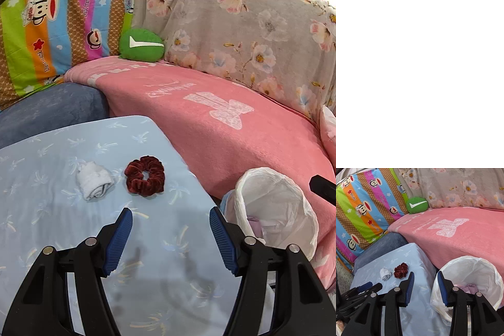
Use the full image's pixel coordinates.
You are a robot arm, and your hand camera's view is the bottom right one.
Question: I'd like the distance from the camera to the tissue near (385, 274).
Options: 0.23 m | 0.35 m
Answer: 0.35 m

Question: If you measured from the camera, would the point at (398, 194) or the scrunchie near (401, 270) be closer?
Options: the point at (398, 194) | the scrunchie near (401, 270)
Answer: the scrunchie near (401, 270)

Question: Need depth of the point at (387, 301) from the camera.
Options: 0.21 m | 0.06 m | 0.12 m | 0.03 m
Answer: 0.06 m

